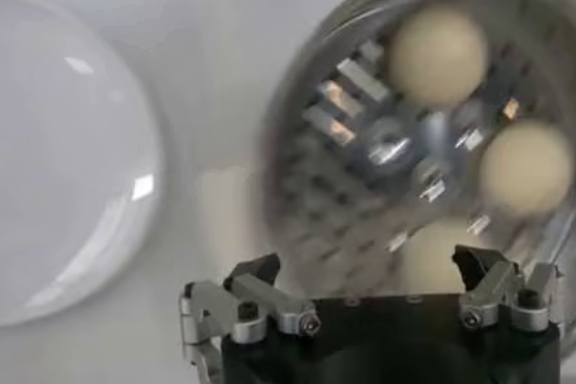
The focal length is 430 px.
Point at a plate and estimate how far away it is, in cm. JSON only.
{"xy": [47, 160], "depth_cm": 42.6}
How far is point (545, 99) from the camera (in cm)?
37.7
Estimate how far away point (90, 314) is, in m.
0.453
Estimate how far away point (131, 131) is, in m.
0.429
